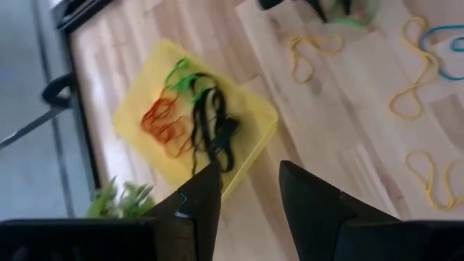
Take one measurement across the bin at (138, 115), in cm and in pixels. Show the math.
True size ~ 21.8 cm
Edge pixels: (162, 174), (223, 76)
Apparent size = sqrt((223 - 162)**2 + (174 - 76)**2) = 115 px
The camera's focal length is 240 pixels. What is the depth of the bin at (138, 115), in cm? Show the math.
Depth = focal length * true size / apparent size = 240 * 21.8 / 115 = 45.5 cm
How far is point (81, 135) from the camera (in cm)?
51.9
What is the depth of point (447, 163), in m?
0.30
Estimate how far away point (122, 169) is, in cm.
48.8
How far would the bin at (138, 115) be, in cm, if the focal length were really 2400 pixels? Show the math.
Depth = focal length * true size / apparent size = 2400 * 21.8 / 115 = 455.0 cm
